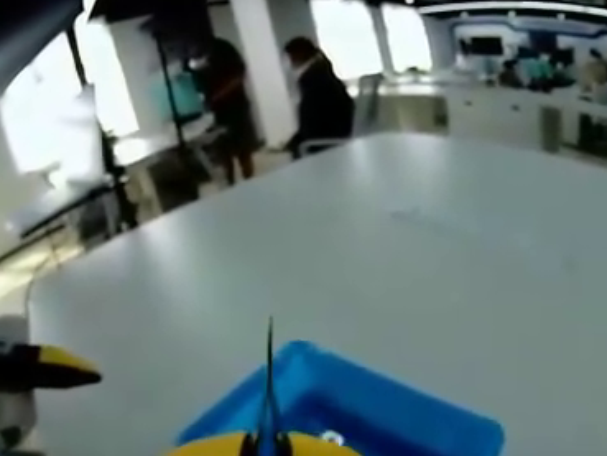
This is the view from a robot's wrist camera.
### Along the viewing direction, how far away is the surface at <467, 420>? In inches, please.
~6.6 in

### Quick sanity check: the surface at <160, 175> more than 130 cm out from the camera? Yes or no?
Yes

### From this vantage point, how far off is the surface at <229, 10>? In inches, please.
~152.1 in

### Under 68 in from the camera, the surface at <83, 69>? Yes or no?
Yes

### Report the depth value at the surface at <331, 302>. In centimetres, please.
~37.8 cm

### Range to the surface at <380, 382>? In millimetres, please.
~208 mm

